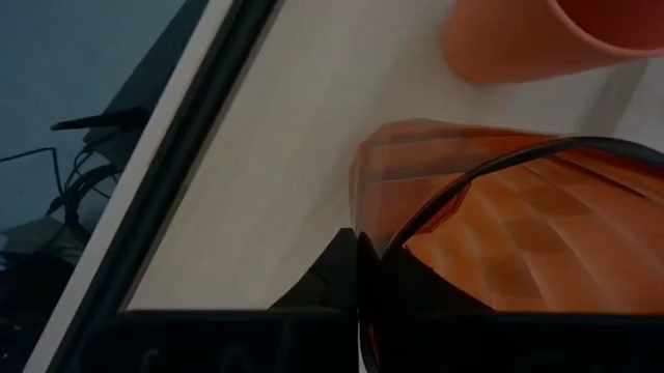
Input: As seen in the photo, which lies farther from the camera: the point at (436,278) or the point at (100,321)?
Output: the point at (100,321)
Input: Say the depth of the point at (274,265). A rough figure will do.
Output: around 8 inches
Input: In this picture, how far from the camera is the point at (400,18)? A rough figure will do.
Output: around 8 inches
Input: Range to the point at (244,83)? A rough figure will do.
Output: around 7 inches
Input: How far do you reckon the point at (436,278) is from the point at (400,18)? A rough figure will do.
Output: around 7 inches
Input: what depth is the point at (259,144) at
A rough figure will do.
Output: around 7 inches
